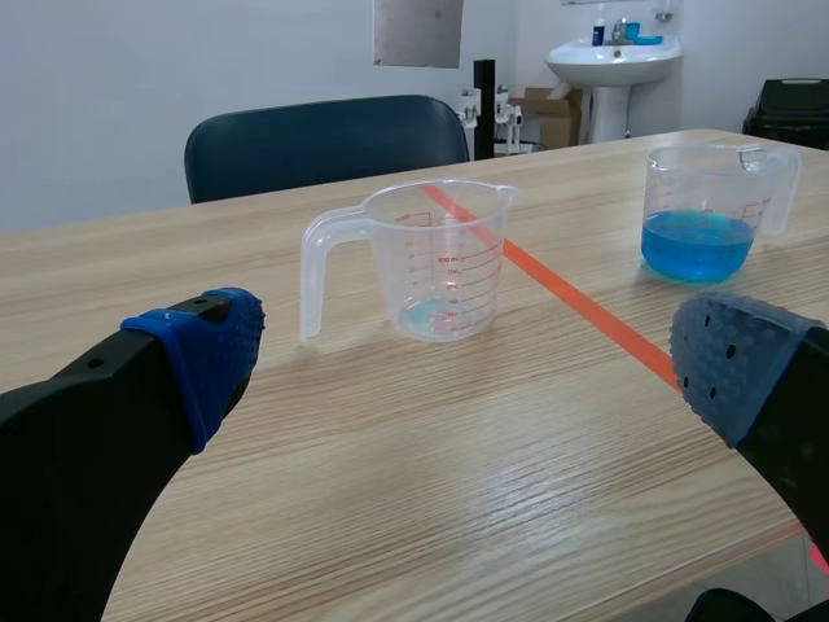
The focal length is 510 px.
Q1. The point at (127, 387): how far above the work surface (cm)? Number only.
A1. 14.5

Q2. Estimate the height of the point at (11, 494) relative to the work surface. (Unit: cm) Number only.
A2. 14.7

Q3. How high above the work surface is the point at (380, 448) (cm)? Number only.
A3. 0.0

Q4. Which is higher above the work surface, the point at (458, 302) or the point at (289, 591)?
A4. point at (458, 302)

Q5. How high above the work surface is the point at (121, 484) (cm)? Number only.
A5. 13.3

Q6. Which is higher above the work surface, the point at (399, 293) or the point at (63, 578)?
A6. point at (63, 578)

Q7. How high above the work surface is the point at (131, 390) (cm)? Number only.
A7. 14.4

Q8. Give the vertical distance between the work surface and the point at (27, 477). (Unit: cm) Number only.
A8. 14.7

